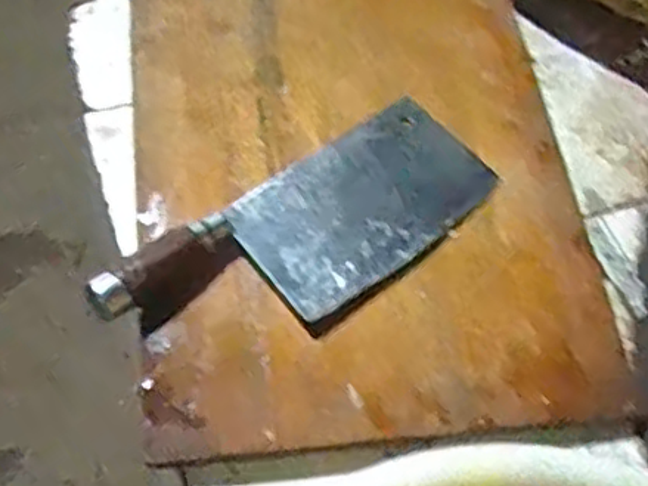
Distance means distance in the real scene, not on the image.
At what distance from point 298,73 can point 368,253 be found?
0.551ft

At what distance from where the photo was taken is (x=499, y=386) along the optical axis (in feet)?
1.850

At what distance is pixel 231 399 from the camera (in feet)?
1.762

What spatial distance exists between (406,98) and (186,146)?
0.172 metres

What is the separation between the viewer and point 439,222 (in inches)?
24.16

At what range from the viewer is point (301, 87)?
0.662 metres

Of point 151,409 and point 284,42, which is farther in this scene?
point 284,42

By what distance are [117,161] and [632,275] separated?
397 mm

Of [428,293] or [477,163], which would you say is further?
[477,163]

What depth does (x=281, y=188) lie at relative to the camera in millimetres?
605

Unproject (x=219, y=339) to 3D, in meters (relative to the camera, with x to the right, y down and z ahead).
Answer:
(-0.069, 0.063, 0.558)

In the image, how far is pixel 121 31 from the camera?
0.687 m

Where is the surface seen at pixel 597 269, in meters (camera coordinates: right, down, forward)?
(0.197, 0.019, 0.624)

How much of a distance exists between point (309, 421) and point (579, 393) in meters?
0.180

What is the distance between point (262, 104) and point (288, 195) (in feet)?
0.295

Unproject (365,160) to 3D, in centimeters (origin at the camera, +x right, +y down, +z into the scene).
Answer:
(3.0, -6.0, 62.6)

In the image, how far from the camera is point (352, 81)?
0.669 metres

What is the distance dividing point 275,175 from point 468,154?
5.82 inches

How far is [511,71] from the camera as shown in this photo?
69.1cm

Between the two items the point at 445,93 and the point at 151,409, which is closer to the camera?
the point at 151,409

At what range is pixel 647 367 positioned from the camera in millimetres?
573
